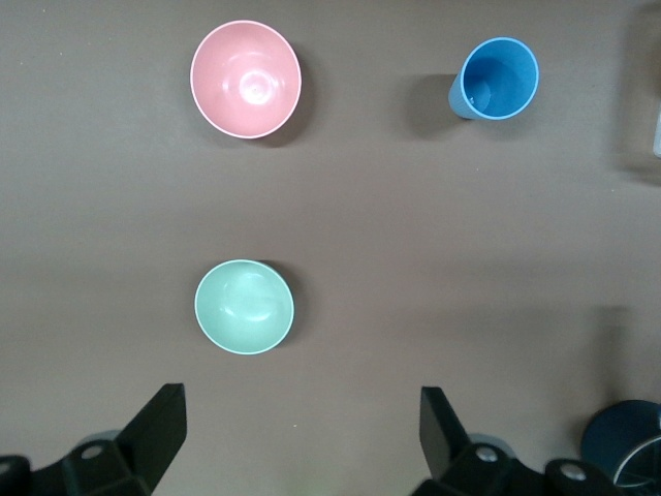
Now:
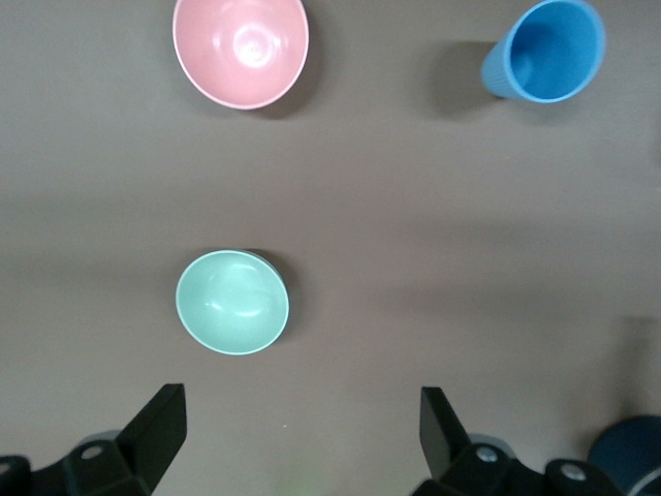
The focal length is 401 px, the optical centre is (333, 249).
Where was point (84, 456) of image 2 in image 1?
on the gripper
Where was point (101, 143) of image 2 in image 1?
[130, 173]
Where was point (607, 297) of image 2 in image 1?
[580, 288]
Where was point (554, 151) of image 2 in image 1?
[517, 161]
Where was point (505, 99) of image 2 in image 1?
[470, 120]
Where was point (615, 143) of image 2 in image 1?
[569, 152]
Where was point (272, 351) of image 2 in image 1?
[279, 351]
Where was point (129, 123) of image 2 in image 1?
[153, 156]
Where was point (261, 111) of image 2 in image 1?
[265, 140]
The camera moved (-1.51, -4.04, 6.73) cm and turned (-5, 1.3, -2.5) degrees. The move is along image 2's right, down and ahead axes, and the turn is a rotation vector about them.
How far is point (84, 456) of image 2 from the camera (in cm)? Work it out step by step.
Same point in image 1: it moves with the camera, so can't triangulate
Depth by eye ≈ 10.2 cm
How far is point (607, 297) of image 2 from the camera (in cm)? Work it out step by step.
Same point in image 1: (580, 288)
Lens distortion: small
With the camera's turn undone = (580, 288) rotated by (5, -1.3, 2.5) degrees = (565, 263)
Disparity in x = 565 - 607 = -42 px
Pixels from centre = 565 - 333 = 232 px
Depth = (focal length * move right - pixels from centre * move ahead) / disparity = (401 * (-1.51) - 232 * 6.73) / (-42) = (-605.51 - 1561.36) / (-42) = -2166.87 / (-42) = 51.6 cm
